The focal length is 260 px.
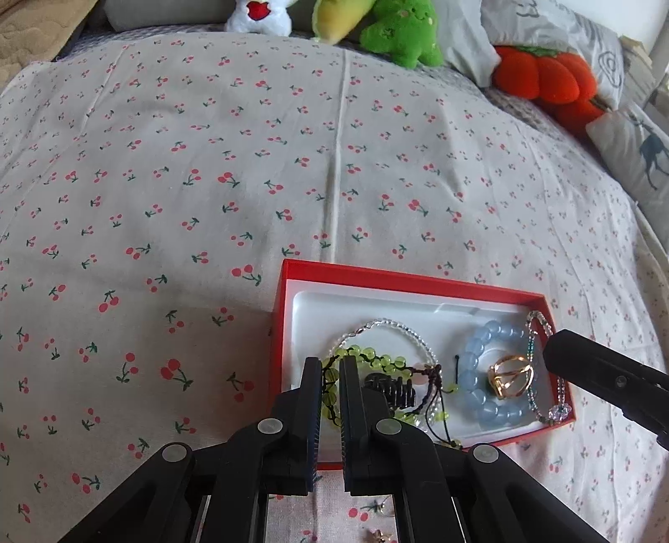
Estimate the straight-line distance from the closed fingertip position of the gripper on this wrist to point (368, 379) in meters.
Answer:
0.017

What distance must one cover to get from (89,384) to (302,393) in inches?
5.33

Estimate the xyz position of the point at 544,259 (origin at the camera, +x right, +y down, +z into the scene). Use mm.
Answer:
(229, -24, 279)

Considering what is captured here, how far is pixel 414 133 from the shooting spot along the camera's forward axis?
1.024 ft

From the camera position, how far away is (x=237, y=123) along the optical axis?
0.878 feet

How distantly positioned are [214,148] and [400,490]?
0.275 meters

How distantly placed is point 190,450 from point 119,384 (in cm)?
10.4

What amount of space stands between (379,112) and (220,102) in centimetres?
17.6

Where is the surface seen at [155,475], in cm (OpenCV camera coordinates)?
(-4.4, 4.8, 5.5)

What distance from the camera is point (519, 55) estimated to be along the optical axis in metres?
0.516

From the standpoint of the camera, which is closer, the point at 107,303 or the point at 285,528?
the point at 285,528

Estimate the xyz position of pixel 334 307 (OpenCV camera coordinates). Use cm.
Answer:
(0.0, 1.4, 15.7)

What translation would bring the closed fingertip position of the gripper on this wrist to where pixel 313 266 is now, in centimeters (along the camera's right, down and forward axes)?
(-1.0, -4.2, 1.6)

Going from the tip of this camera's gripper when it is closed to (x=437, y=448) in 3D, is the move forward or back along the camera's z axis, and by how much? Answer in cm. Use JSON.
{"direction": "back", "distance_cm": 5.8}

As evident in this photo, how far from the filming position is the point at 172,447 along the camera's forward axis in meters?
0.067

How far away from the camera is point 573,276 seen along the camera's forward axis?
11.16 inches

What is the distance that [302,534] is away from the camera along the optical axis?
0.120 metres

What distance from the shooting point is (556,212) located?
1.134 ft

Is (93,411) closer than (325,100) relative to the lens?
Yes

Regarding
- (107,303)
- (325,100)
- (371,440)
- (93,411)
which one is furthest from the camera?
(325,100)

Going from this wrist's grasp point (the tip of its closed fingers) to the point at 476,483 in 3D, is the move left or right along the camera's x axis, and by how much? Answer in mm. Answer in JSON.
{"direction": "right", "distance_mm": 34}

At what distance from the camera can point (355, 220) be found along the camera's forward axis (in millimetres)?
235

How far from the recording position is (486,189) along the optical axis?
0.314 m

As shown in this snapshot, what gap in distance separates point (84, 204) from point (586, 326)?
1.632 feet

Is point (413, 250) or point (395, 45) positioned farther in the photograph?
point (395, 45)

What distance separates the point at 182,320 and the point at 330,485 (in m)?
0.125

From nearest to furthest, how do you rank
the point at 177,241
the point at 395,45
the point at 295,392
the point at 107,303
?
the point at 295,392, the point at 107,303, the point at 177,241, the point at 395,45
